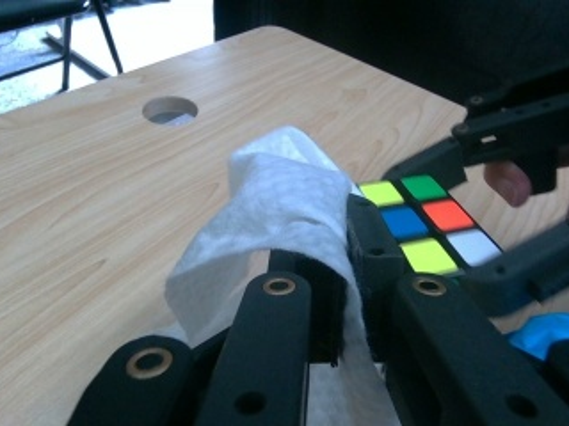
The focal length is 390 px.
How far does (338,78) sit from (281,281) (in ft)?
1.34

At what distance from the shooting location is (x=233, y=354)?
55 millimetres

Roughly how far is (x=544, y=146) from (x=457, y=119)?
26.5 cm

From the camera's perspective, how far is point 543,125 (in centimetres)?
16.0

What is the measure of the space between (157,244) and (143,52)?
1693 millimetres

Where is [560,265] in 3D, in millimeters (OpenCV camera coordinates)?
(86, 16, 116)

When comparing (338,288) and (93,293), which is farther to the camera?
(93,293)

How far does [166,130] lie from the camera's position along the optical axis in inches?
13.31

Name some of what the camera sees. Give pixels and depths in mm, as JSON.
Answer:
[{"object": "white wipe", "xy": [274, 213], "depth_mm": 98}]

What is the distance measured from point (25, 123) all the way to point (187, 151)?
0.451ft

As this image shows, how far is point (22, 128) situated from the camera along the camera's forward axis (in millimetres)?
320

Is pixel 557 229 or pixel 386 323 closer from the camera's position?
pixel 386 323

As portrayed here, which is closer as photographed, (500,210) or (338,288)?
(338,288)

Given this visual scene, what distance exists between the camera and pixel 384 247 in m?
0.08

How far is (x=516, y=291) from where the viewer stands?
11.8 cm

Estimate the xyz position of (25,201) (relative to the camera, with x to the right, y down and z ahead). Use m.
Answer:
(-0.176, -0.008, 0.267)

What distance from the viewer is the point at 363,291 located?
3.09 inches

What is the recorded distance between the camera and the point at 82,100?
14.04 inches
